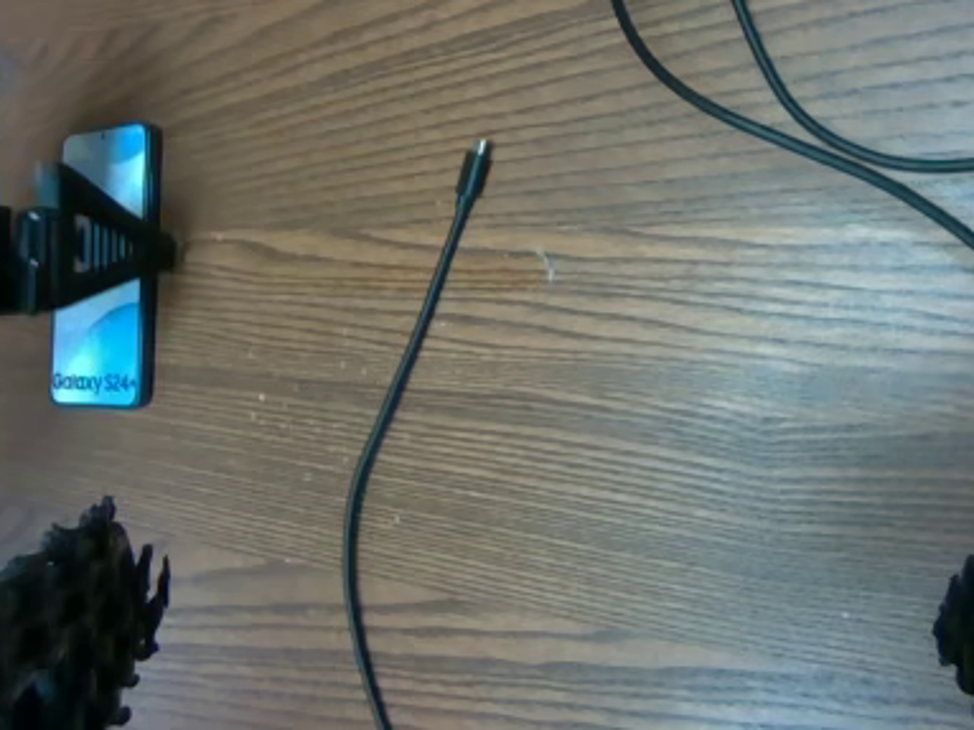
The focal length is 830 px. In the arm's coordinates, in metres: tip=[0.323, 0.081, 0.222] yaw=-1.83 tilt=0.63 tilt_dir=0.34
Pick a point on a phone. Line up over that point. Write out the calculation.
Phone: pixel (105, 324)
Going straight down, the gripper lands at: (811, 409)
Error right in the image ≈ -0.372 m
Error up in the image ≈ 0.032 m
Image right, in the arm's axes = (cos(yaw), sin(yaw)) = (cos(-1.83), sin(-1.83)) = (-0.256, -0.967)
Image up, in the arm's axes = (-sin(yaw), cos(yaw)) = (0.967, -0.256)
Move = error right × image right + error up × image up = -0.372 × (-0.256, -0.967) + 0.032 × (0.967, -0.256) = (0.126, 0.352) m
Target = tip + move = (0.323, 0.081) + (0.126, 0.352) = (0.449, 0.433) m
Distance to move = √(0.126² + 0.352²) = 0.374 m
Lined up already (within 0.02 m)? 0.374 ≥ 0.02, so no
